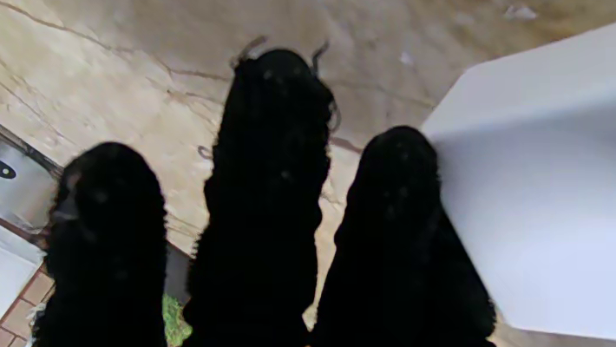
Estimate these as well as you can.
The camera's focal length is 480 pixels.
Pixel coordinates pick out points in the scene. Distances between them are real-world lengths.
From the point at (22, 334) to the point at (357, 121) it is 15.1 inches.
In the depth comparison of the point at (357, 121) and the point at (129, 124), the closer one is the point at (357, 121).
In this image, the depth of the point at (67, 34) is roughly 7.9 inches.
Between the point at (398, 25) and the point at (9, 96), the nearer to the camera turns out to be the point at (398, 25).
